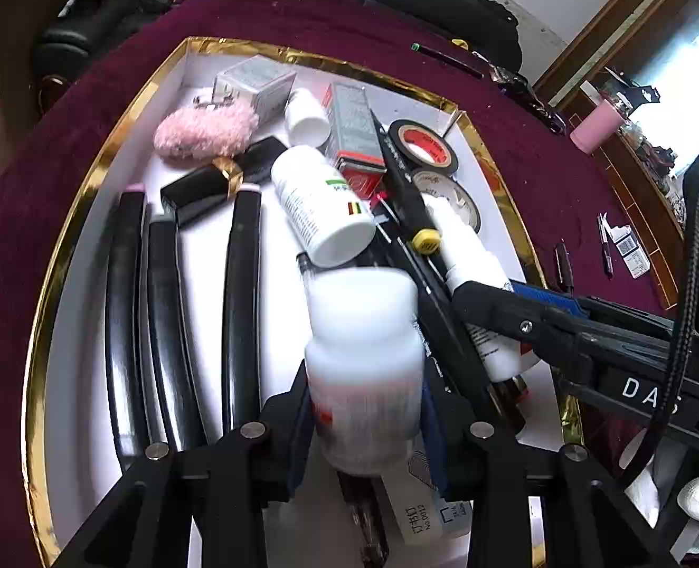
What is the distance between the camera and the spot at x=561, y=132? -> 51.2 centimetres
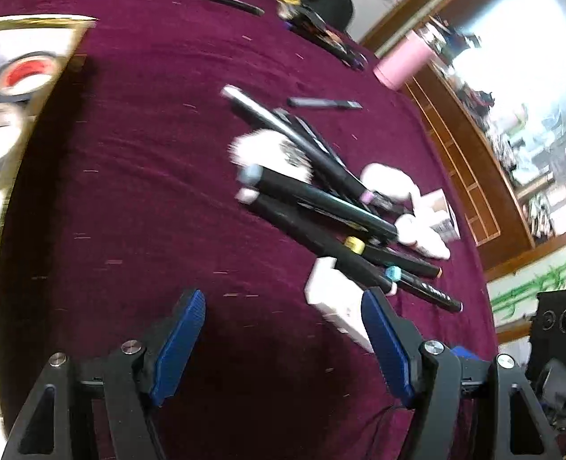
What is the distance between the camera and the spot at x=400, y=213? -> 26.0 centimetres
